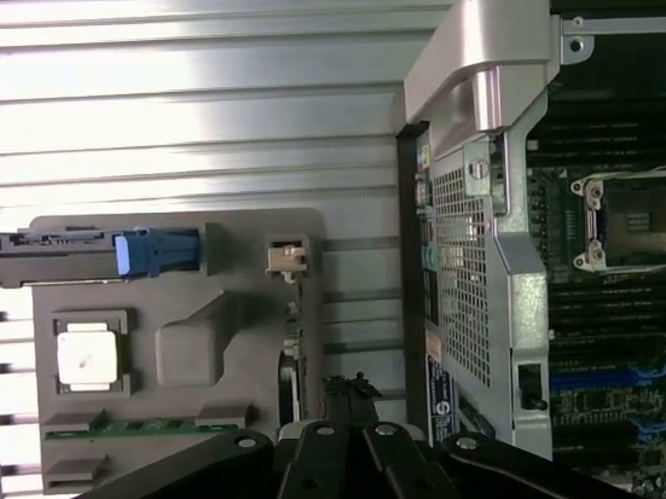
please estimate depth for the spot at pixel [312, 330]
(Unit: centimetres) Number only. 36.5
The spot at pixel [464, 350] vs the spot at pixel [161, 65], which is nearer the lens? spot at pixel [464, 350]
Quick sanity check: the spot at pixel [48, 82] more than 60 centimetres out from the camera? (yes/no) no
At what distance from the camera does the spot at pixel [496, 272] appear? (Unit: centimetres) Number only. 21.4
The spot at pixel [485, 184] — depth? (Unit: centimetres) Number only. 21.4
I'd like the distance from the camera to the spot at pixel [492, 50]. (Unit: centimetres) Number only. 19.8
